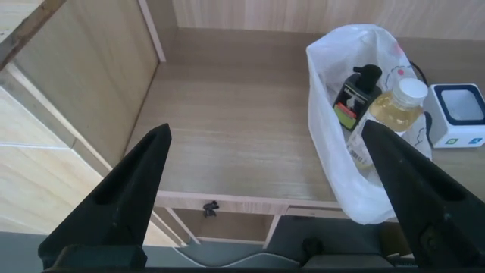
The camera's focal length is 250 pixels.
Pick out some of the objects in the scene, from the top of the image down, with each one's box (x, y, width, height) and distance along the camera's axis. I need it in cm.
1. white plastic bag: [306, 24, 125, 200], 49.9 cm
2. clear bottle with yellow liquid: [347, 78, 81, 91], 33.9 cm
3. white square device: [424, 83, 61, 65], 45.4 cm

